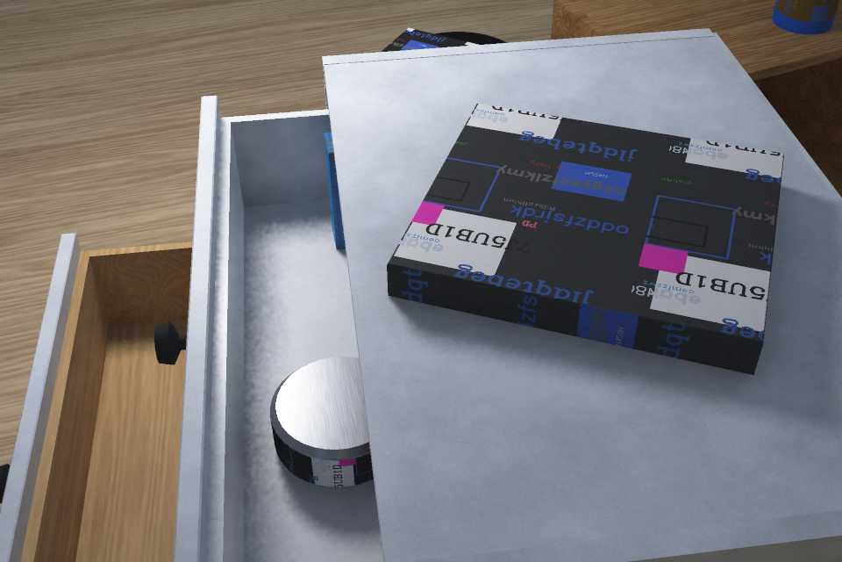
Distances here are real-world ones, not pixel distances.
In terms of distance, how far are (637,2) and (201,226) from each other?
68.3 cm

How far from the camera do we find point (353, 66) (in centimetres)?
77.6

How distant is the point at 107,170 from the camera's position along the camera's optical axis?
1.322 metres

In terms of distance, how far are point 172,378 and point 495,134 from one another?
369 mm

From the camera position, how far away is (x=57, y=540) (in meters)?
0.676

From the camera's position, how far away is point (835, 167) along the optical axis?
1287mm

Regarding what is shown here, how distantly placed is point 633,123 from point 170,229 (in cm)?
68.8

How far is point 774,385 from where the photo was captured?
1.704 feet

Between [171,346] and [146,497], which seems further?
[146,497]

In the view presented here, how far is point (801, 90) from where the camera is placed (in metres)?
1.307

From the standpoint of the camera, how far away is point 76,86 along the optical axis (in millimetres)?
1489

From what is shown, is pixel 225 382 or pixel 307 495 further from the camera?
pixel 307 495

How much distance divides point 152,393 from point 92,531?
0.137 m

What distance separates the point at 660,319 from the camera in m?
0.522

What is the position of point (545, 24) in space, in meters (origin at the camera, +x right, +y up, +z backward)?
(0.200, 0.413, -1.625)

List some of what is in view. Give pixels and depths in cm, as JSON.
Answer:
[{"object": "can", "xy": [323, 424], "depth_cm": 60.8}]

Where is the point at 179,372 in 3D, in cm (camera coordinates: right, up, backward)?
(-20.5, -7.8, -85.6)

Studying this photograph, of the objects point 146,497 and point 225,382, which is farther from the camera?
point 146,497
